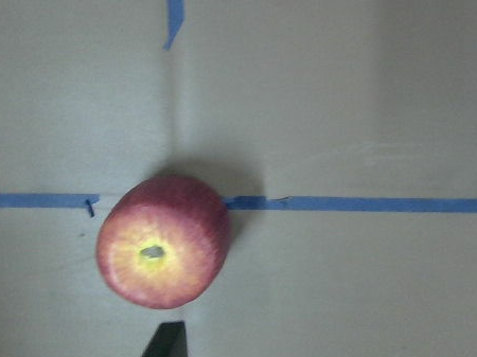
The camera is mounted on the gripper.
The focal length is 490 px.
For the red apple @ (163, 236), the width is 2.7 inches.
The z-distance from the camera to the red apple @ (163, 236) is 10.6 inches.
